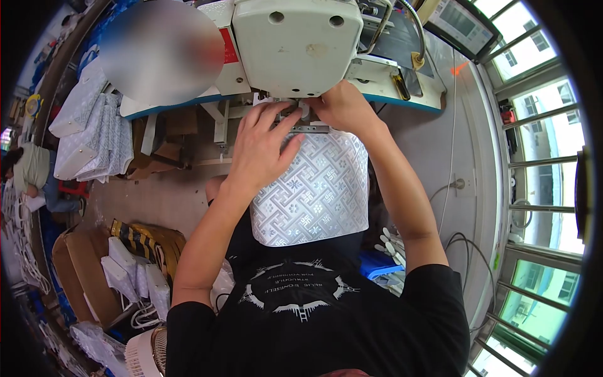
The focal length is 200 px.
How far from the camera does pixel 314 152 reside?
1.131ft

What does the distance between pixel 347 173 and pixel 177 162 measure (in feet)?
3.411

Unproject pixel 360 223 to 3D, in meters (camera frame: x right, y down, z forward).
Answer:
(0.155, 0.068, 0.434)

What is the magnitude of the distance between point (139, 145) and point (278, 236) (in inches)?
26.74

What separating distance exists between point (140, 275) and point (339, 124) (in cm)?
130.1

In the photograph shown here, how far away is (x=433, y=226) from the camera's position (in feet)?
0.952

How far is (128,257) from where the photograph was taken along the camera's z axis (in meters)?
0.787

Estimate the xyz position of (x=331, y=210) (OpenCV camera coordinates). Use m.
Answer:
(0.072, 0.030, 0.370)

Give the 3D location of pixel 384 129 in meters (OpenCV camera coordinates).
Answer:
(0.142, -0.102, 0.272)

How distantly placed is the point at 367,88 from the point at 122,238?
1.445 m

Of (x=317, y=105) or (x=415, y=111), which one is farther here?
(x=415, y=111)

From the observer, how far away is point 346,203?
389mm

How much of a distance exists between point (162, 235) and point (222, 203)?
970 mm

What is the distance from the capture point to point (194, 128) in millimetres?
944

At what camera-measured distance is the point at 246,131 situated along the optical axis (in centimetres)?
29.9

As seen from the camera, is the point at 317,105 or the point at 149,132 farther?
the point at 149,132

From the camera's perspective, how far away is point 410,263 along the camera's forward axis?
284 mm

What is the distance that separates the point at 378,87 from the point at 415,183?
37.0 cm

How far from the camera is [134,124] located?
54.3cm

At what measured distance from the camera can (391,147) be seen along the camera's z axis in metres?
0.272
